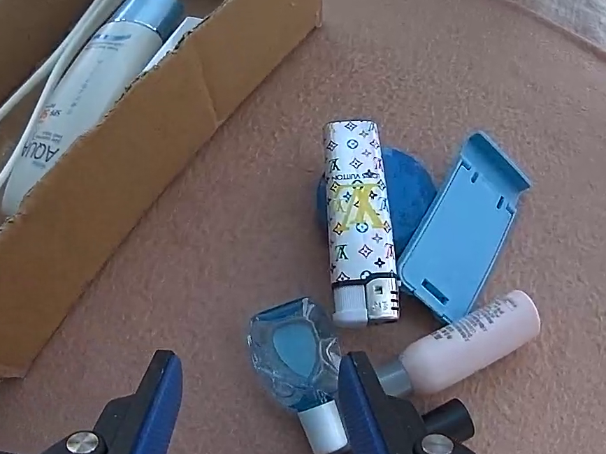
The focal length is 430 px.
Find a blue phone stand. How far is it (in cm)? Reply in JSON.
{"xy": [463, 225], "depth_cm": 15.6}
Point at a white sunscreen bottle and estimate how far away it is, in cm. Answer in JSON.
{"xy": [89, 87], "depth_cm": 18.4}
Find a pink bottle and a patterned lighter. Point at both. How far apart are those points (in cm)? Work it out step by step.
Pink bottle: pixel (466, 341), depth ≈ 13.3 cm
Patterned lighter: pixel (358, 220), depth ≈ 15.0 cm
Offset across the image ≈ 5.4 cm
Depth offset = 15.0 - 13.3 = 1.7 cm
Total distance = sqrt(offset across the image^2 + depth offset^2) = sqrt(5.4^2 + 1.7^2) = 5.7 cm
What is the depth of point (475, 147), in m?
0.165
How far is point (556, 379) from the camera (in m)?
0.137
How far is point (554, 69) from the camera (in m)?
0.194
